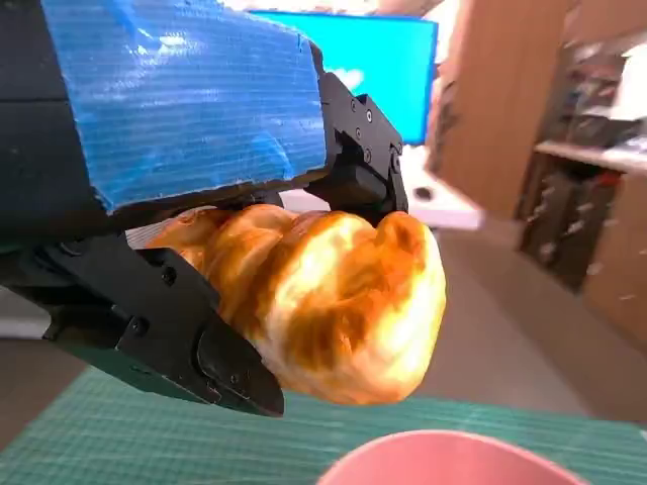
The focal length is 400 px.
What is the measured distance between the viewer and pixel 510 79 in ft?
10.573

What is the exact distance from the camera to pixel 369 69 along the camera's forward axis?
3.495 feet

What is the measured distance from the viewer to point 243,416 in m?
0.372

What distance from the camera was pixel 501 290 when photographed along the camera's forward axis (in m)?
2.476

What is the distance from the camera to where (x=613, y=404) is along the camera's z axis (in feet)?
5.073

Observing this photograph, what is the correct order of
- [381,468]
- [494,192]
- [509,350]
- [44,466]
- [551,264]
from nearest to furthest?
[381,468], [44,466], [509,350], [551,264], [494,192]

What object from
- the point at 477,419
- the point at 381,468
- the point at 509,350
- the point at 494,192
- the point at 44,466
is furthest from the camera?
the point at 494,192

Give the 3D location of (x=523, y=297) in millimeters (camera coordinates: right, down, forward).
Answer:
(1227, 322, 2408)

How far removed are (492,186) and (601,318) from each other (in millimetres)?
1513

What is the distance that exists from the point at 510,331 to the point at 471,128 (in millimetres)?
2078

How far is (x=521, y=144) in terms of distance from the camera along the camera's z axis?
325.1 centimetres

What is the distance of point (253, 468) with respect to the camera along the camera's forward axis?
1.050 ft

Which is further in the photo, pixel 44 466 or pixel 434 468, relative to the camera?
pixel 44 466

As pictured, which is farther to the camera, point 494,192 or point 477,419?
point 494,192

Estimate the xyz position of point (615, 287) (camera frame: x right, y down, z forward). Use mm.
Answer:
(1589, 231, 2130)

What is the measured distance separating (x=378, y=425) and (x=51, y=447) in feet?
0.920

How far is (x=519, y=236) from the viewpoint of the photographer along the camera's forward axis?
10.709ft

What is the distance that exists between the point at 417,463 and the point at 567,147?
327.0cm

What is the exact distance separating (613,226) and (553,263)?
0.602 meters

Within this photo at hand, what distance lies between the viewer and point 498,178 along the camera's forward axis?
339.0 cm

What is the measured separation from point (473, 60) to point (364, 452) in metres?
3.770

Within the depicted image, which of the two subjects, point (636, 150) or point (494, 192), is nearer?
point (636, 150)

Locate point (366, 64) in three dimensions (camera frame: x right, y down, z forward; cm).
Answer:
(11.9, -48.6, 106.0)
